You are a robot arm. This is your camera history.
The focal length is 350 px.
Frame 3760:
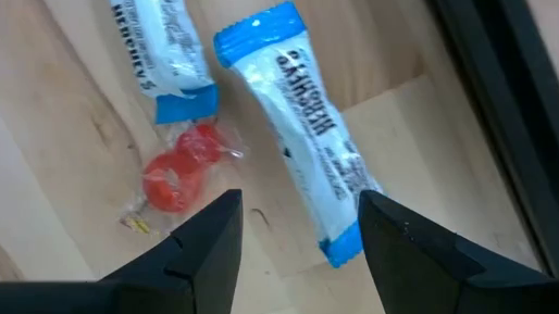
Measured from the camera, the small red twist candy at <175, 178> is 149 mm away.
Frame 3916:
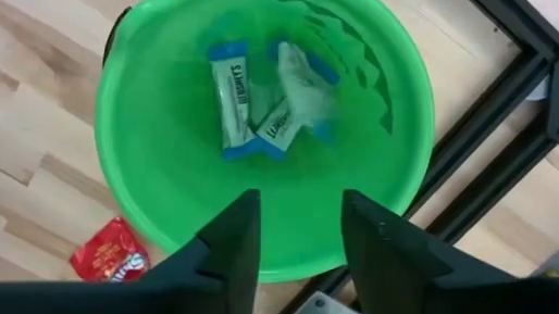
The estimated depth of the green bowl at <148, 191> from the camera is 198 mm.
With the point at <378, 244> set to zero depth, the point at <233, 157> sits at 218 mm.
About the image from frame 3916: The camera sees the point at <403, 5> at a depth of 278 mm.
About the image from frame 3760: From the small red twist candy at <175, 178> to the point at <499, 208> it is 127 mm.
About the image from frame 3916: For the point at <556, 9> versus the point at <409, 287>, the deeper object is the point at <556, 9>.
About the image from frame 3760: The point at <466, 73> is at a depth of 122 mm.
